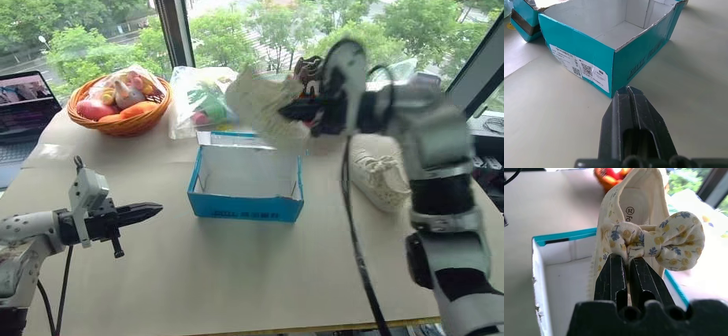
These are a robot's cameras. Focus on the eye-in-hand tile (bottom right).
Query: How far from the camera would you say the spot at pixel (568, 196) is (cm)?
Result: approx. 51.5cm
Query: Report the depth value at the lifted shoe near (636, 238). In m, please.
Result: approx. 0.088m
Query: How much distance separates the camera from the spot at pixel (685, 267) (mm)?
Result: approx. 93mm
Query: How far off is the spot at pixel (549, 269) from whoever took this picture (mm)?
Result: approx. 296mm
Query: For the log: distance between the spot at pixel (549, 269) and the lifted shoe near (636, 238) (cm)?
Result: approx. 26.2cm
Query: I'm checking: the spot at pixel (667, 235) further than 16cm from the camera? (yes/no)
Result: no
